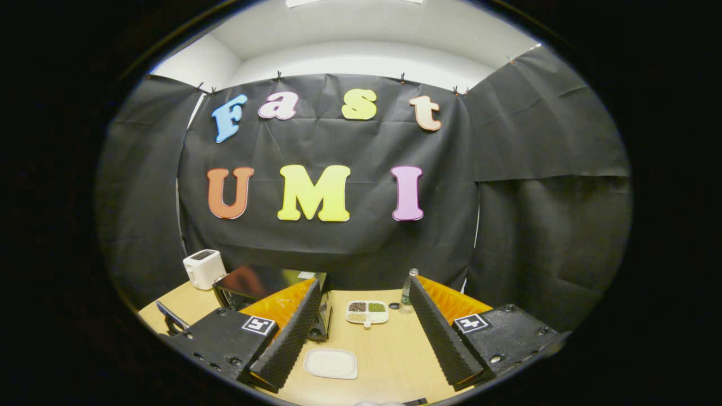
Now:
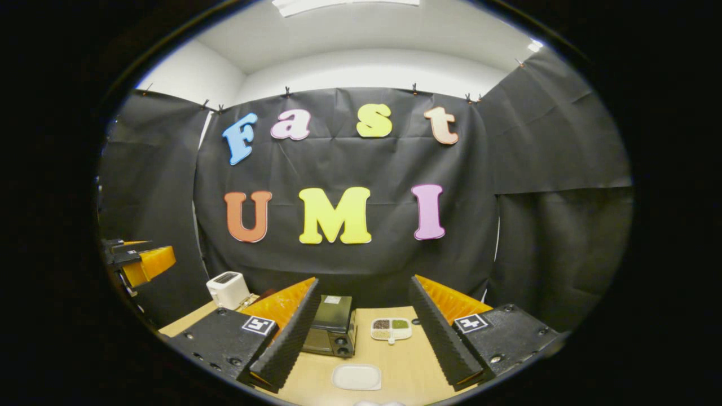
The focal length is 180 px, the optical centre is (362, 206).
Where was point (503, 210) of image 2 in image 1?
[483, 197]
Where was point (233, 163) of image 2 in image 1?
[219, 141]
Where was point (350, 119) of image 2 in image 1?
[336, 102]
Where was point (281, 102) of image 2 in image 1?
[271, 85]
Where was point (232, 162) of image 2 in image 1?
[218, 140]
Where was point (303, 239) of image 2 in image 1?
[281, 216]
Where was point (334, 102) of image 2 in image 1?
[322, 86]
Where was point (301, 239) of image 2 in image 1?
[279, 215]
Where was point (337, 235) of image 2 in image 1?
[315, 212]
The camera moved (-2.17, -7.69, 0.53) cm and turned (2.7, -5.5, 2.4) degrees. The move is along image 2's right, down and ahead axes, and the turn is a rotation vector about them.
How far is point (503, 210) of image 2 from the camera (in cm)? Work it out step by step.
In image 1: (483, 197)
Lens distortion: too large to triangulate
Depth ≈ 76.1 cm
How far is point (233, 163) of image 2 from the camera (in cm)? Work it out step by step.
In image 1: (219, 141)
Lens distortion: too large to triangulate
Depth ≈ 80.2 cm
